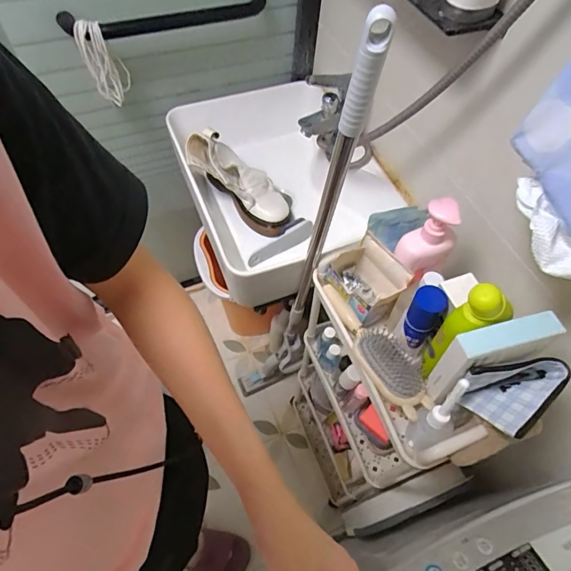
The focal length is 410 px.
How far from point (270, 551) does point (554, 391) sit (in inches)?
14.43

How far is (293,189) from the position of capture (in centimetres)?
93.6

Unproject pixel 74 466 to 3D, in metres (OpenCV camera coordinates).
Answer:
(-0.166, 0.142, 0.323)

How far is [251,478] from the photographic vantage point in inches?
12.68

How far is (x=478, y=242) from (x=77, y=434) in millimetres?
569

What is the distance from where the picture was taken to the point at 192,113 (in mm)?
889

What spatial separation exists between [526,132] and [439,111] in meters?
0.298

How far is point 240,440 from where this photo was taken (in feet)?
1.082

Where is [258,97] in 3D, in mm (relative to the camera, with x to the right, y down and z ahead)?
(-59, -410, 897)

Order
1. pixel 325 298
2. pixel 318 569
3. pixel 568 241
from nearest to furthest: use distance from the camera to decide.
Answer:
pixel 318 569 < pixel 568 241 < pixel 325 298

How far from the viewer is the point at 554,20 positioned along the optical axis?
0.437m

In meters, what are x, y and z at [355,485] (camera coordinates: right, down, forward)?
(0.155, 0.442, 0.908)

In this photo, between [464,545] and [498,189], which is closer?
[464,545]

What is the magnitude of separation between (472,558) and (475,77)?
0.609 m

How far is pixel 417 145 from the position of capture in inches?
28.78

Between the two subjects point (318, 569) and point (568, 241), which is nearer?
point (318, 569)

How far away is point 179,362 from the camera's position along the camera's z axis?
35.1cm

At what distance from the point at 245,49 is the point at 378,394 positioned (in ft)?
2.336

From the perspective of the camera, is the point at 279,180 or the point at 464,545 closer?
the point at 464,545

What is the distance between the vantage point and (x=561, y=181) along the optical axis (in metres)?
0.374

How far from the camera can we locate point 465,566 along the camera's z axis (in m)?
0.469

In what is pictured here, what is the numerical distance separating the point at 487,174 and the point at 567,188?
0.300 metres

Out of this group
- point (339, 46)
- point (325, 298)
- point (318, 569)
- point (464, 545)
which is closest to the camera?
point (318, 569)
